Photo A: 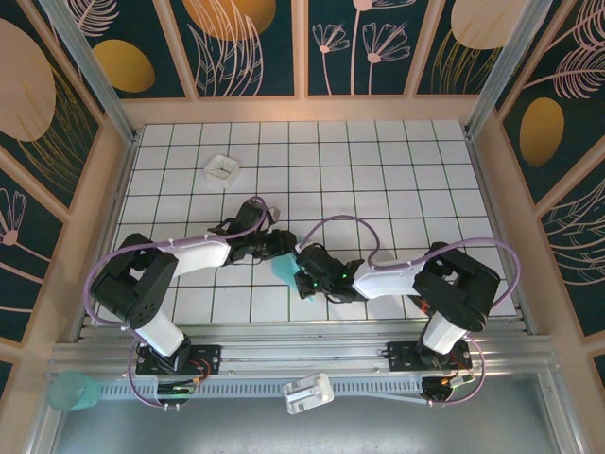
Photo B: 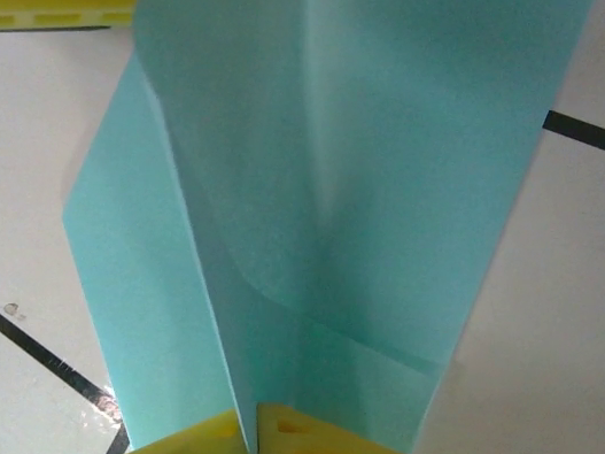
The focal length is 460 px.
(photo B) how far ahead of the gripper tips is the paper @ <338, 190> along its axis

26 mm

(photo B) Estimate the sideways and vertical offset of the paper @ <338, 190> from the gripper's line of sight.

18 mm right, then 43 mm up

